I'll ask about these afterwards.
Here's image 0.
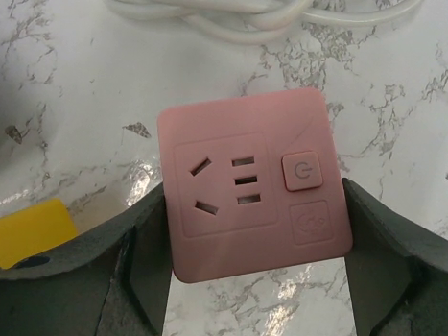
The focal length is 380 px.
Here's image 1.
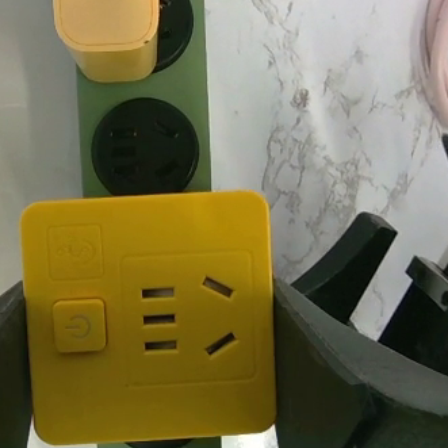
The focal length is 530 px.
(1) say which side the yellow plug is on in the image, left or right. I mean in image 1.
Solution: left
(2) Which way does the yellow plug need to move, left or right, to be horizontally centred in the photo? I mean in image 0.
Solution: right
